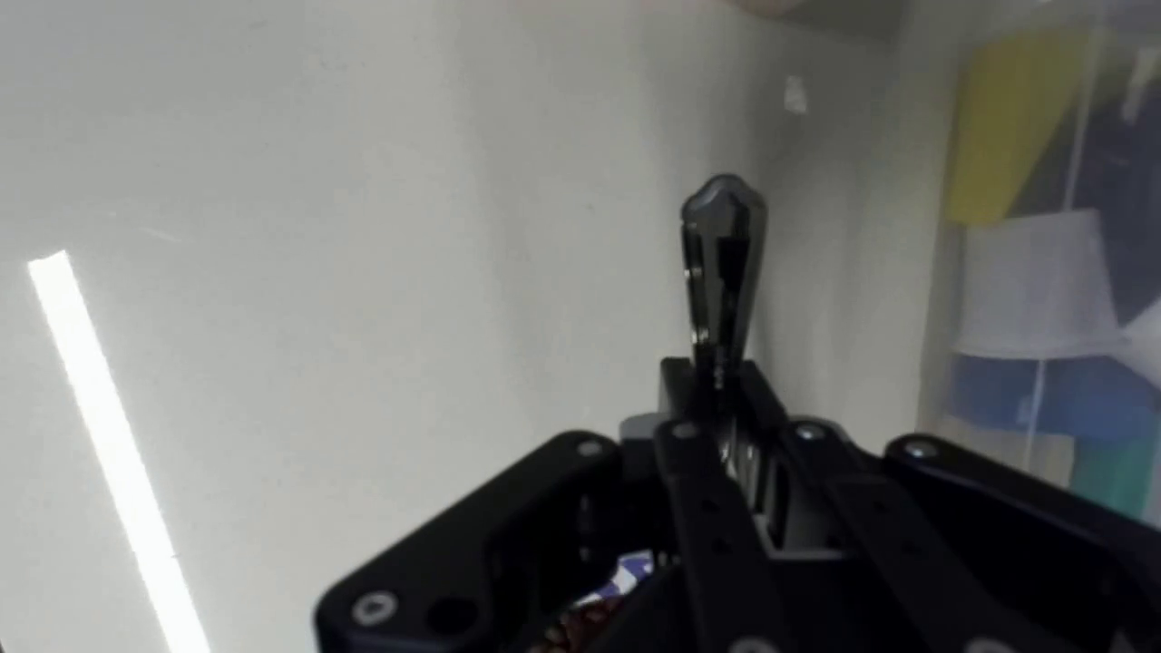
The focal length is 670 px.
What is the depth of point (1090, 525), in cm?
9.9
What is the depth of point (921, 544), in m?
0.09
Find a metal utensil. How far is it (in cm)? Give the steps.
Location: (725, 231)
Edge pixels: (724, 175), (724, 385)
Size in pixels = 385 - 175 = 210 px
Physical size ≈ 5.0 cm
Distance = focal length × physical size / size in pixels = 670 × 5.0 / 210 = 16.0 cm
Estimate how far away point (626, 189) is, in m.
0.23
